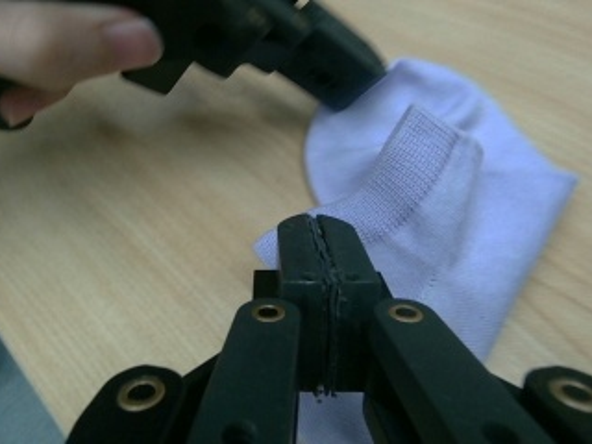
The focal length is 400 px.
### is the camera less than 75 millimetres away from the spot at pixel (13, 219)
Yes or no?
No

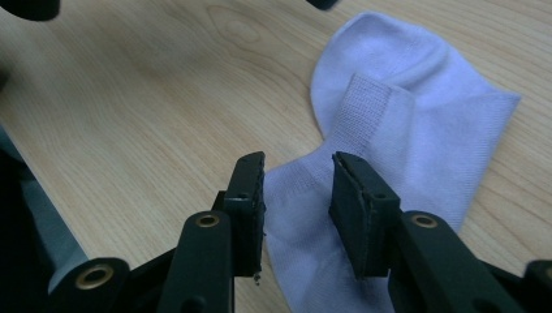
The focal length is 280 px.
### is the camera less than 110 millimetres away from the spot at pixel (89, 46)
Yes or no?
No

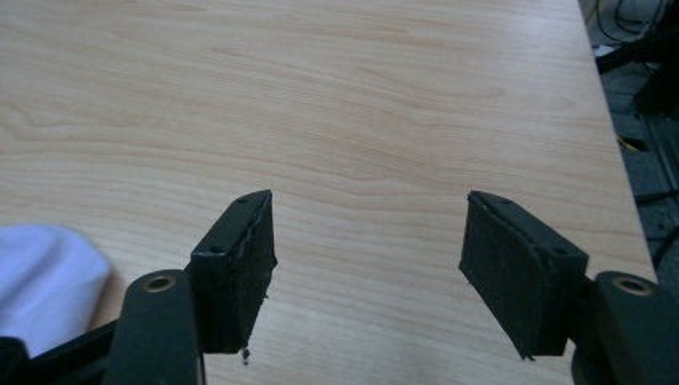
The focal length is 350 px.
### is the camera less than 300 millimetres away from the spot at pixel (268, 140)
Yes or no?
Yes

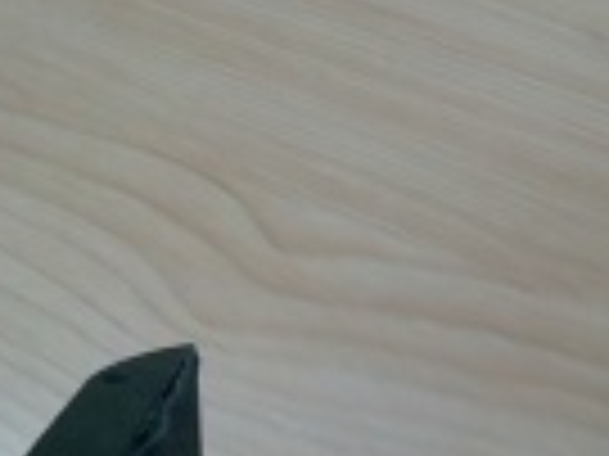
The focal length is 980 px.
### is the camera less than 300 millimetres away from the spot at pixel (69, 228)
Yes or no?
Yes

